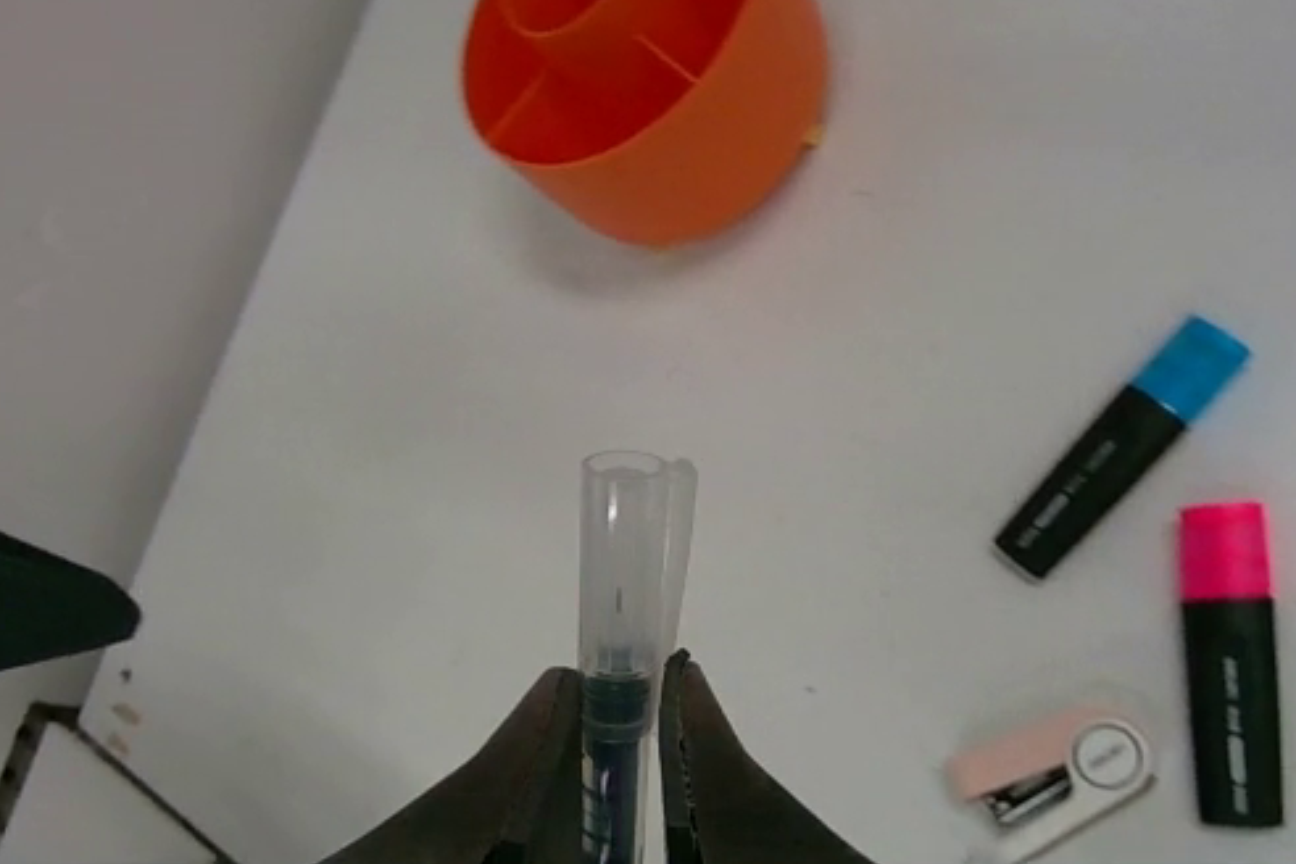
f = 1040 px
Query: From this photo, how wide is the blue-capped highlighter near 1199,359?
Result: About 2.4 cm
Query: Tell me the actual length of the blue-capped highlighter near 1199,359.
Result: About 10.5 cm
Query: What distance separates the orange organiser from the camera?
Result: About 43.6 cm
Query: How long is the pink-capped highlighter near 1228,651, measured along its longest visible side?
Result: About 10.3 cm
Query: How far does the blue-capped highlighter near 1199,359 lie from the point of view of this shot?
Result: About 35.5 cm
